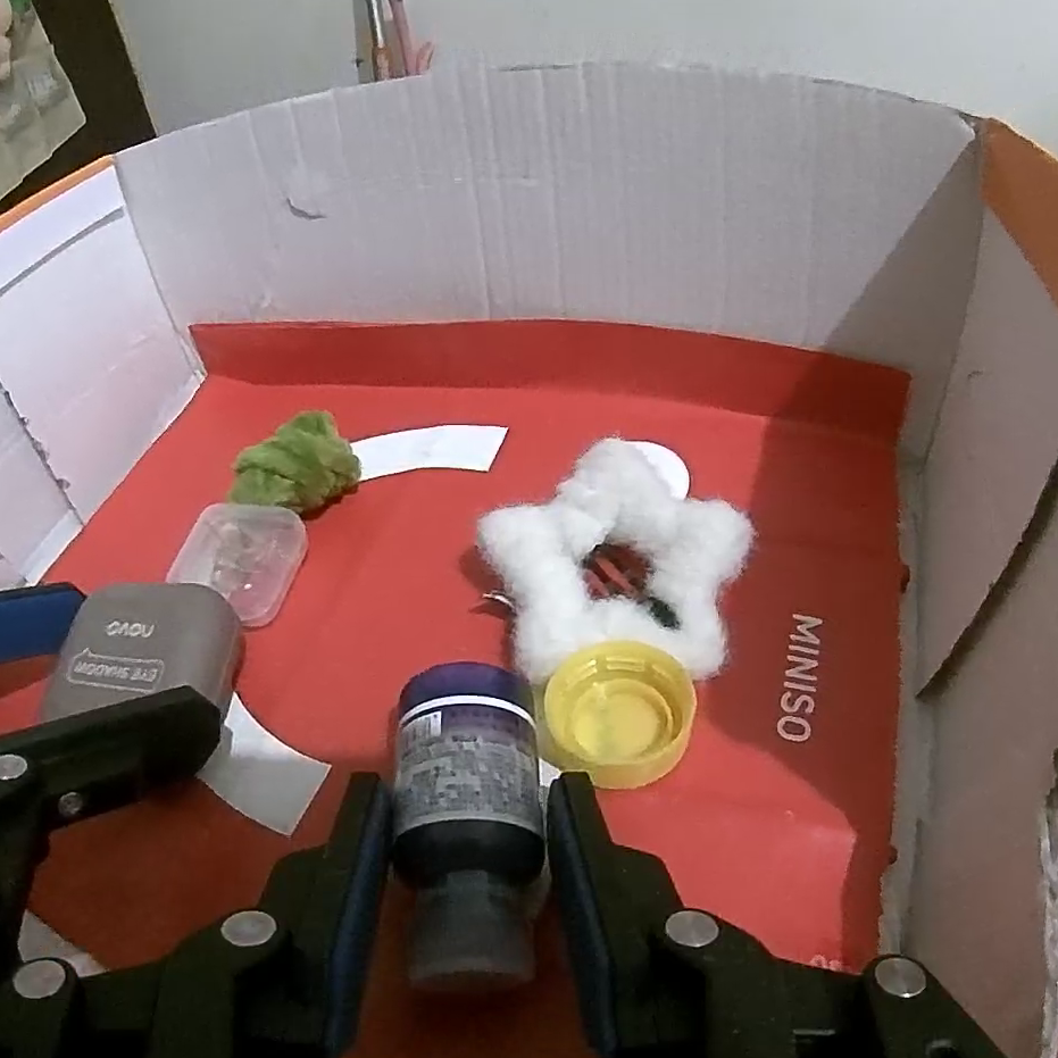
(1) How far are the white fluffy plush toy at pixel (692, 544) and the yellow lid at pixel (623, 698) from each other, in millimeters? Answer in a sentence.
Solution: The estimated distance from the yellow lid at pixel (623, 698) to the white fluffy plush toy at pixel (692, 544) is 42 millimeters.
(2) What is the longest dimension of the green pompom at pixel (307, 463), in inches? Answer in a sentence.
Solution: The physical length of the green pompom at pixel (307, 463) comes to roughly 1.4 inches.
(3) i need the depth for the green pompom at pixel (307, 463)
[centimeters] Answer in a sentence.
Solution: The camera sees the green pompom at pixel (307, 463) at a depth of 18.7 centimeters.
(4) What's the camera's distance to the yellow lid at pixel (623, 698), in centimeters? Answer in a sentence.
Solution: From the lens, the yellow lid at pixel (623, 698) is about 14.1 centimeters away.
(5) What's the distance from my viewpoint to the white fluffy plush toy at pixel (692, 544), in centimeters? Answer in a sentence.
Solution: Looking through the camera, the white fluffy plush toy at pixel (692, 544) is about 15.6 centimeters away.
